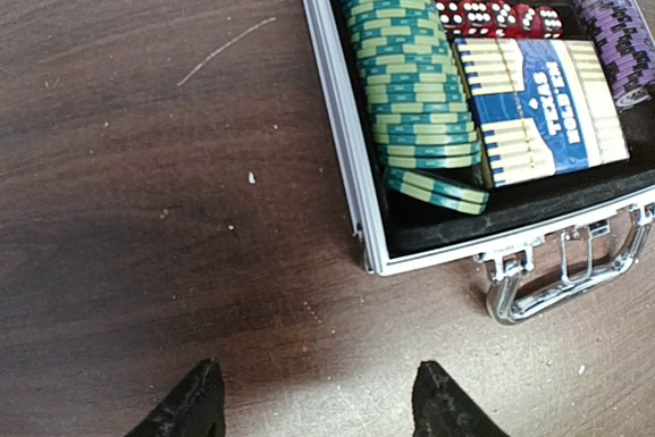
<question>If this photo were placed immediately to the left of another photo, would the metal handle @ (510,309) be closer to the join than to this photo's outer edge? Return JSON.</question>
<answer>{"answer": "yes"}</answer>
<question>Which of the gripper's sides, left or right, faces away from the metal handle @ (510,309) from the wrist camera's view? Return JSON.</question>
<answer>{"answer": "left"}</answer>
